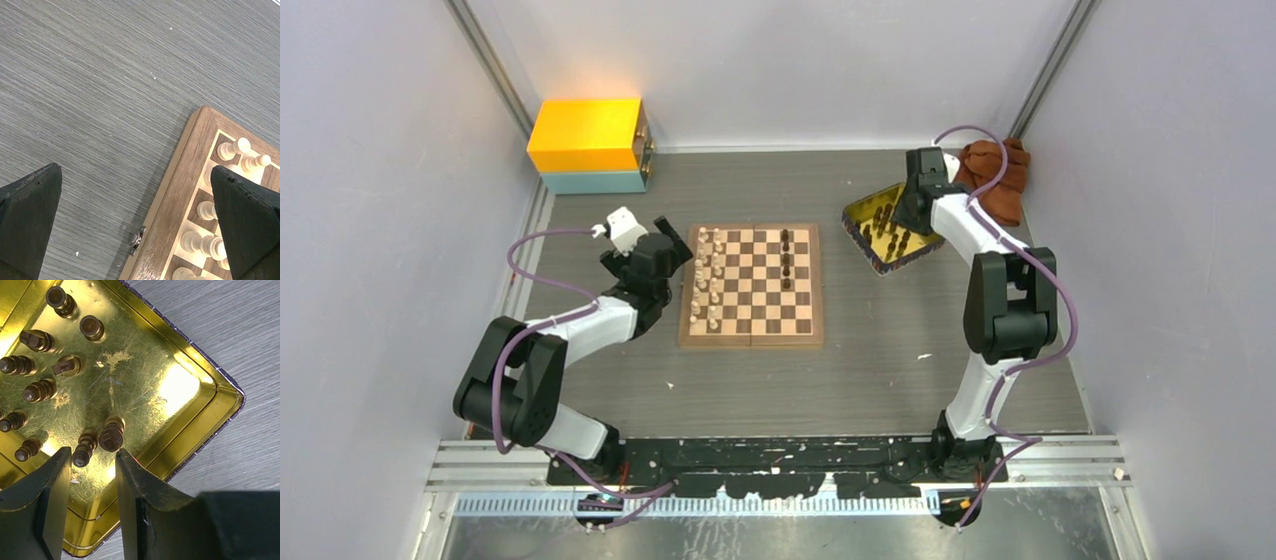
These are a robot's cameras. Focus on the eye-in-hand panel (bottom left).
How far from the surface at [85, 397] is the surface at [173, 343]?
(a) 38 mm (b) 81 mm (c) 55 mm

b

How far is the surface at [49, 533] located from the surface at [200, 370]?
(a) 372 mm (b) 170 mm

b

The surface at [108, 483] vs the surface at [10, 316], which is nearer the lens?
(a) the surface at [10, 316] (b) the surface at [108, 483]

a

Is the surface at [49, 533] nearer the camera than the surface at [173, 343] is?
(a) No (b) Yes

b

